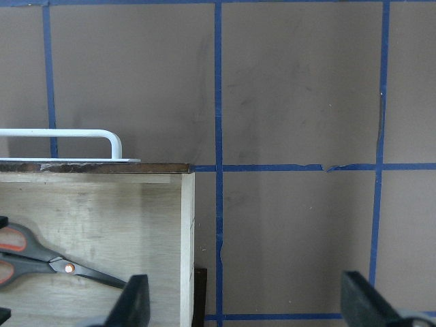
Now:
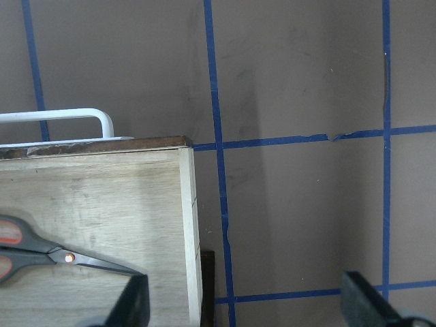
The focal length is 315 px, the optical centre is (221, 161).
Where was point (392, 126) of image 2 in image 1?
[384, 161]
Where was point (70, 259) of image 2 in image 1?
[70, 270]
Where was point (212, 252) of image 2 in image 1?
[205, 269]
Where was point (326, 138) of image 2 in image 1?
[321, 168]
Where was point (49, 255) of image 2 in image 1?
[50, 264]
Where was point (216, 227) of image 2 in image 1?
[210, 246]
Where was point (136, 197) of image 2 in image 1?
[137, 215]
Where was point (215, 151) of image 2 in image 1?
[215, 173]
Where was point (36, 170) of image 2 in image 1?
[45, 182]
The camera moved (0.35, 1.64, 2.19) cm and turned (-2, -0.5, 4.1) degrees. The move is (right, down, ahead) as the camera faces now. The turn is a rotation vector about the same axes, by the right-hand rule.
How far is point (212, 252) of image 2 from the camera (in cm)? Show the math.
Match in image 1: (205, 269)
Lens distortion: small
With the camera's turn undone = (205, 269) rotated by (2, 0.5, -4.1) degrees = (215, 258)
Disparity in y = 258 − 252 = 6 px, too small to triangulate
Depth by eye ≈ 47.2 cm
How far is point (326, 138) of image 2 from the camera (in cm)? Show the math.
Match in image 1: (321, 168)
Lens distortion: small
With the camera's turn undone = (321, 168) rotated by (2, 0.5, -4.1) degrees = (324, 150)
Disparity in y = 150 − 138 = 12 px
Pixels from centre = 150 − 161 = -11 px
Depth = (focal length × move down − pixels from centre × move ahead) / disparity = (315 × 1.64 − (-11) × 2.19) / 12 = (516.6 − (-24.09)) / 12 = 540.69 / 12 = 45.1 cm
